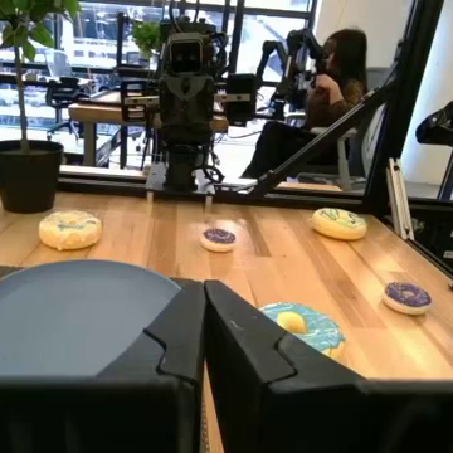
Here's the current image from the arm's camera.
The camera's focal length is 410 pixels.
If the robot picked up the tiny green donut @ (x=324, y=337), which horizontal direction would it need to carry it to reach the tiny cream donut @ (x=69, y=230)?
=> left
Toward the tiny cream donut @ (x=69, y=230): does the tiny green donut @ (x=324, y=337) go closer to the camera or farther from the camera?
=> farther
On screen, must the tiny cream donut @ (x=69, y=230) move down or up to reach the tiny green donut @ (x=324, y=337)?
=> down
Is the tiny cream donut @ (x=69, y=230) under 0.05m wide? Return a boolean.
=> false
